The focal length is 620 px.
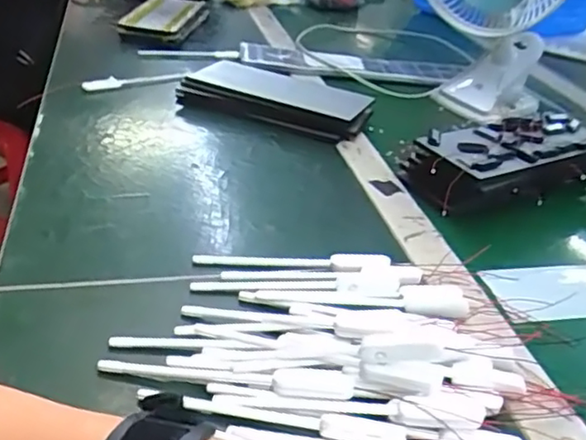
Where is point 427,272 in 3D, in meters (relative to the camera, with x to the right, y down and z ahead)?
(0.099, 0.039, 0.456)

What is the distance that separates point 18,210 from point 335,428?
0.311m

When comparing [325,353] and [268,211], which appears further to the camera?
[268,211]

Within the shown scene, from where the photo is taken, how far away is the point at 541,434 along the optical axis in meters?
0.344

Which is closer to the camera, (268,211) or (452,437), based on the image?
(452,437)

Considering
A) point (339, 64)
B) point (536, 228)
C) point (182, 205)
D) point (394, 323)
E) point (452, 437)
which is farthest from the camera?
point (339, 64)

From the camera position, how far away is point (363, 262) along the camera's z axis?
1.497 ft

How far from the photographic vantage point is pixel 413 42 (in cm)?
102.6

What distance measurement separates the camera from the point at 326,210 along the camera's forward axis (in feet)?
1.745

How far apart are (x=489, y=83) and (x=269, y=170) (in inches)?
13.26

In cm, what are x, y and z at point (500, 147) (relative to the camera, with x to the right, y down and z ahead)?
(18.8, -6.5, 56.0)

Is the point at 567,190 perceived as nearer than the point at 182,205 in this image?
No

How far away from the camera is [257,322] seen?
39.3 centimetres

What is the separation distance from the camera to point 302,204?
1.780 feet

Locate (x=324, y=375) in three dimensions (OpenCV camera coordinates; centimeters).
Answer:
(1.8, 8.8, 35.2)

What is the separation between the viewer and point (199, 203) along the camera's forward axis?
524 millimetres

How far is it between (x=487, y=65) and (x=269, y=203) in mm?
403

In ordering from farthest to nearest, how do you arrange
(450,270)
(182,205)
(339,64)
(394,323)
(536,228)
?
(339,64) → (536,228) → (182,205) → (450,270) → (394,323)

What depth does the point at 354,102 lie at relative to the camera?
26.60 inches

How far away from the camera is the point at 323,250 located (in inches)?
18.39

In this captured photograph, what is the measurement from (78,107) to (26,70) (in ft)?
2.169

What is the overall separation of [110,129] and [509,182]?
38.1 cm

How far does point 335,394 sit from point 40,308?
197mm
